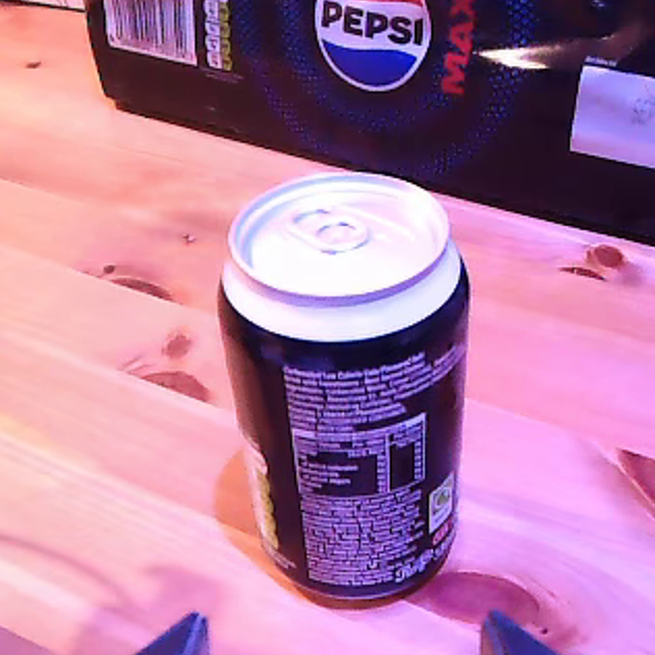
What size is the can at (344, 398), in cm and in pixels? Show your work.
Actual size ≈ 12.1 cm
Opposite edges: (344, 175), (344, 597)
Size in the image = 597 - 175 = 422 px
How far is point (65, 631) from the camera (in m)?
0.288
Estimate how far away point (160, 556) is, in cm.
30.6
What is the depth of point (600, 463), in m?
0.324
